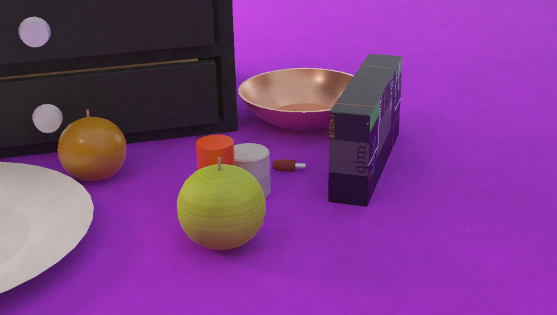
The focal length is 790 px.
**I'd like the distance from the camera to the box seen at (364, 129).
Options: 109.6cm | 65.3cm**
65.3cm

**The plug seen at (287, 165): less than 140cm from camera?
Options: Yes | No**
Yes

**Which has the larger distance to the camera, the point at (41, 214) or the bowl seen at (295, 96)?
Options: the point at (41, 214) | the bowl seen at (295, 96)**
the bowl seen at (295, 96)

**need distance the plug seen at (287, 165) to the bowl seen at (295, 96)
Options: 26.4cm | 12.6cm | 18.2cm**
18.2cm

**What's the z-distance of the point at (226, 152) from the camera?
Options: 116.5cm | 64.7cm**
64.7cm

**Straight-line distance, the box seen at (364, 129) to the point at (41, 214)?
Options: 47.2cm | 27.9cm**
27.9cm

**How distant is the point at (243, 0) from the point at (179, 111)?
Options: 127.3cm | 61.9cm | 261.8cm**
61.9cm

